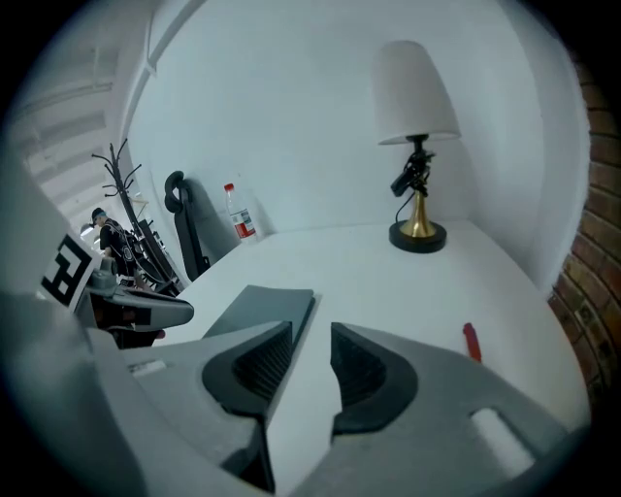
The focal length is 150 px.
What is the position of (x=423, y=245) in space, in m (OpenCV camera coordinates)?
(0.223, -0.004, 0.247)

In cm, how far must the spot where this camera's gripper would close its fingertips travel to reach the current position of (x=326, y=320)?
9.9

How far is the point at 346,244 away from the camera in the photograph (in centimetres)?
36.2

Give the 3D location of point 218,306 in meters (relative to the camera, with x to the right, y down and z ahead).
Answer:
(-0.190, 0.122, 0.262)

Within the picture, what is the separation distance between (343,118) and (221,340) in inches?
18.82

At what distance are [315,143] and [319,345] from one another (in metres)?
0.466

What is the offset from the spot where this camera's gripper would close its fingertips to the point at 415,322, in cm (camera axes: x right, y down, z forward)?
(13.7, 4.0, 3.9)

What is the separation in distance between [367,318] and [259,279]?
9.47 inches

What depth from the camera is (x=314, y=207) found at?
0.470 metres

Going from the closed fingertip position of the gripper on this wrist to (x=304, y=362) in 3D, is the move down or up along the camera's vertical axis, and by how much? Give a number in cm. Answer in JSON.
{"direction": "down", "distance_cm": 8.0}

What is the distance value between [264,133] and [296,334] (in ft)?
1.804

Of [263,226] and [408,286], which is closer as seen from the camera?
[408,286]

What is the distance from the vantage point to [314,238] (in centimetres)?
44.0

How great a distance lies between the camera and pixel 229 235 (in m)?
0.702

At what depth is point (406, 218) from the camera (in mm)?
375

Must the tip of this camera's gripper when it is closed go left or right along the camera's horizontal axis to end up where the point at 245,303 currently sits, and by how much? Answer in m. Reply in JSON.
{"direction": "left", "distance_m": 0.108}

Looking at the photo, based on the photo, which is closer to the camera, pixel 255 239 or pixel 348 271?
pixel 348 271

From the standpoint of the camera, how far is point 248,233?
1.659 feet

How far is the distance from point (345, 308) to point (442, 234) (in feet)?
0.856

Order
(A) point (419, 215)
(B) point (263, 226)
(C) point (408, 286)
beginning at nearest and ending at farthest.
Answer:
(C) point (408, 286) < (A) point (419, 215) < (B) point (263, 226)

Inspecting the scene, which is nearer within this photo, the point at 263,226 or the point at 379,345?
the point at 379,345

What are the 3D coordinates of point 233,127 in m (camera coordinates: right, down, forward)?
(-0.285, -0.441, 0.411)

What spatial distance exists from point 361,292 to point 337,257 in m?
0.115

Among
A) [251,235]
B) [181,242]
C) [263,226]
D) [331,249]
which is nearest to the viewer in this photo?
[331,249]

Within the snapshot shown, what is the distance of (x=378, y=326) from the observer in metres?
0.159

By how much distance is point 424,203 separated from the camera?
0.252m

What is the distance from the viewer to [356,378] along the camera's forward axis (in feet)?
0.220
